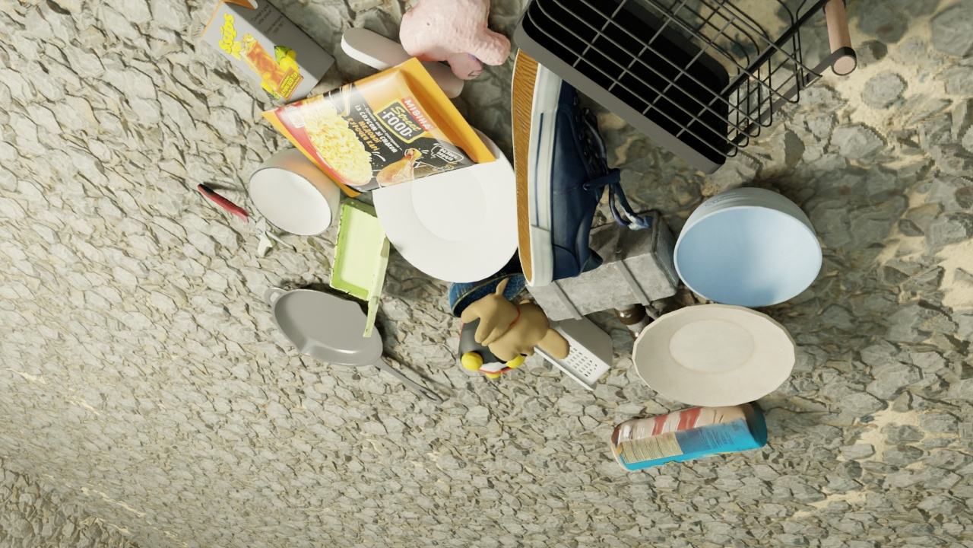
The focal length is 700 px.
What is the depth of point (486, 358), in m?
0.970
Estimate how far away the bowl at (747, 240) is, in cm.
77.1
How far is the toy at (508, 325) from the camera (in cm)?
91.0
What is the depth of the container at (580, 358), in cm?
98.0
